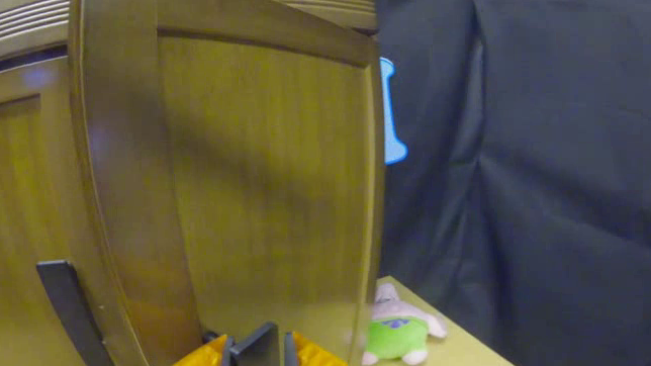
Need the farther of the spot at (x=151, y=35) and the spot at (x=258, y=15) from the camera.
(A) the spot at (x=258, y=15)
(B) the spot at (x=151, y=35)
A
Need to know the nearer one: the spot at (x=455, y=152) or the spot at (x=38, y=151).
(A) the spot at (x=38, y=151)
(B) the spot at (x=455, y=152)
A
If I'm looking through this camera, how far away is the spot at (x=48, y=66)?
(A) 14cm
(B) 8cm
B
